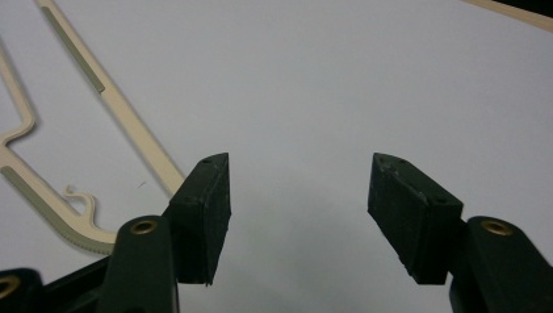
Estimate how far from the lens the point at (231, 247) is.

16.4 cm

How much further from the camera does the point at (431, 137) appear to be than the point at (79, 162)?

2.9 cm

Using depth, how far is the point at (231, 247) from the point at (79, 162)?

12.2 cm

